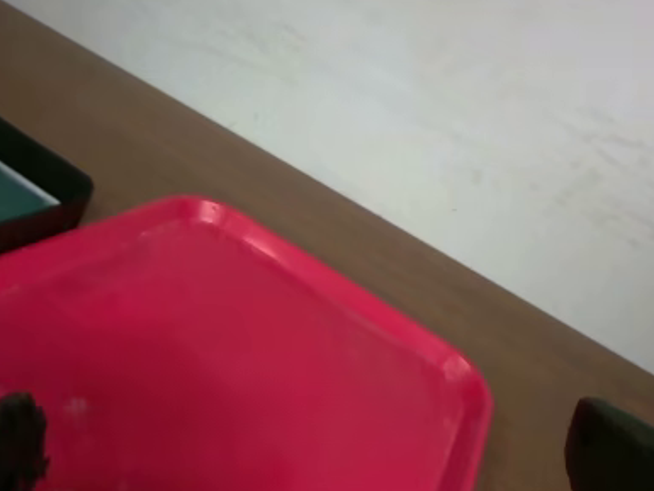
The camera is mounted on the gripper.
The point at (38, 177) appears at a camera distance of 40.5 cm.
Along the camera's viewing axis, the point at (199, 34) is 67.3 cm out.
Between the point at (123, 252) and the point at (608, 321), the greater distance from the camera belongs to the point at (608, 321).
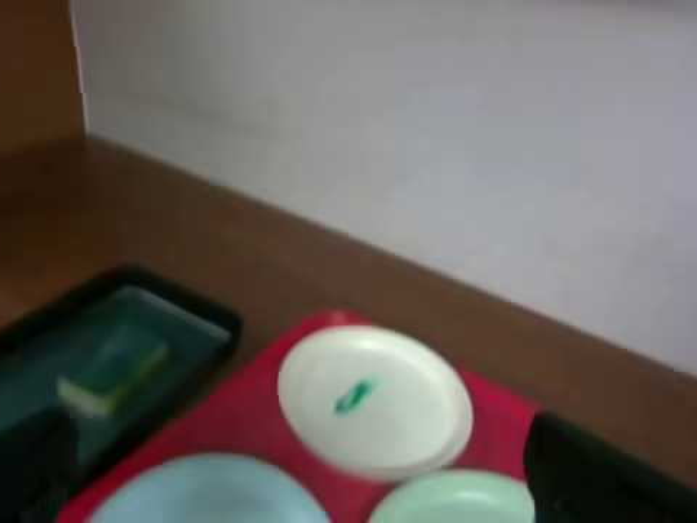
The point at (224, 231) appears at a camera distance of 72.8 cm.
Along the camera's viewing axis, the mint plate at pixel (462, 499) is 39.2 cm out.
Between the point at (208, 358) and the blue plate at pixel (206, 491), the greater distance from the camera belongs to the point at (208, 358).
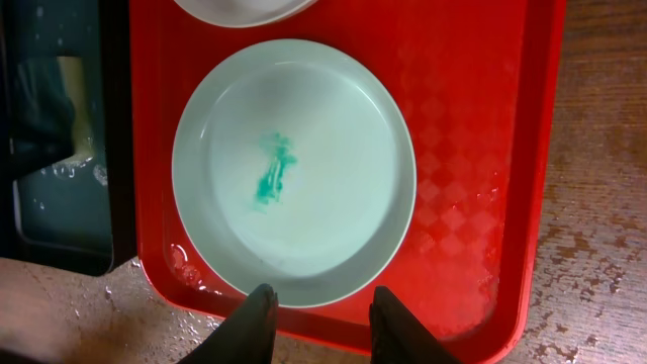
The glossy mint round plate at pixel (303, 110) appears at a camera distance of 23.8 cm.
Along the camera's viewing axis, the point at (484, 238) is 20.9 cm out.
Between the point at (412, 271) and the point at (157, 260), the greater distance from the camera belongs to the point at (157, 260).
